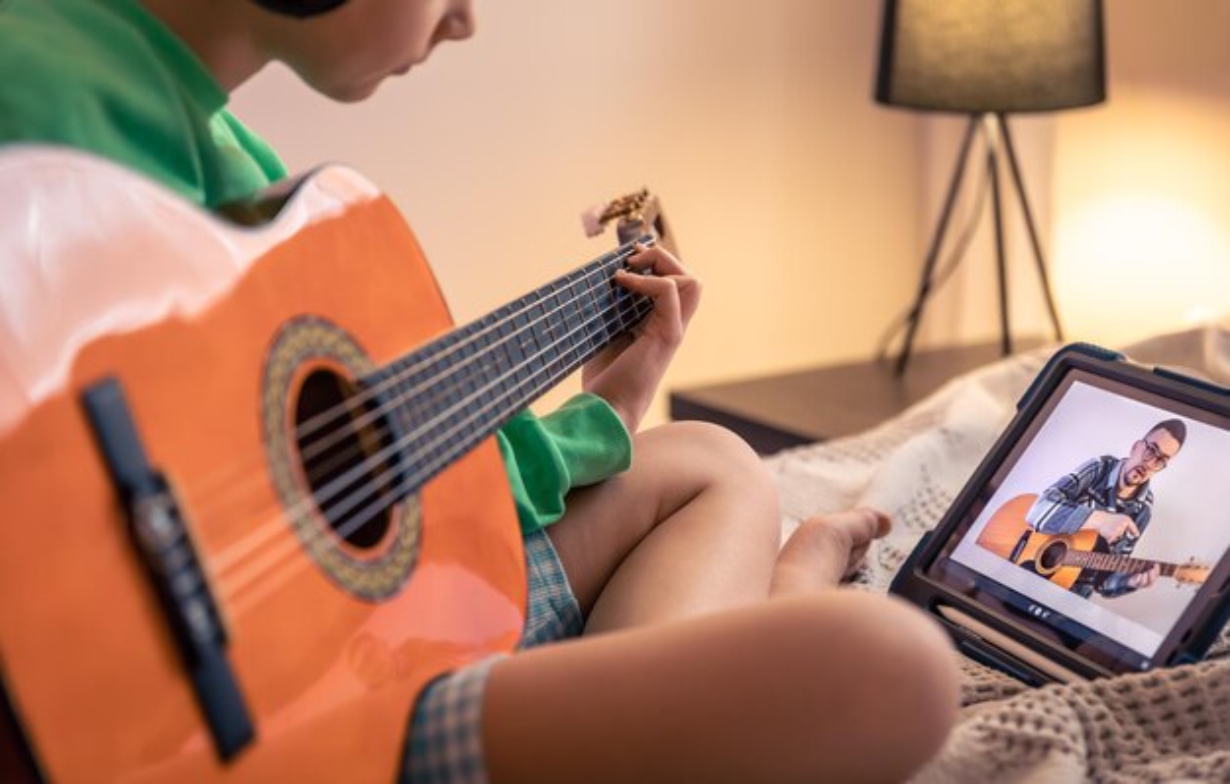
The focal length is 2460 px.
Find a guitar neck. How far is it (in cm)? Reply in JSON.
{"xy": [500, 364], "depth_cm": 134.5}
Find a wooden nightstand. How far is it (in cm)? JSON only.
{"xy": [824, 397], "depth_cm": 233.5}
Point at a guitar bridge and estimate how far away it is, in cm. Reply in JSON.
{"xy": [169, 568], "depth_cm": 107.5}
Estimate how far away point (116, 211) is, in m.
1.14
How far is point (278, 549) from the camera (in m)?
1.14
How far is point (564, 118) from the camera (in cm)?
253.5
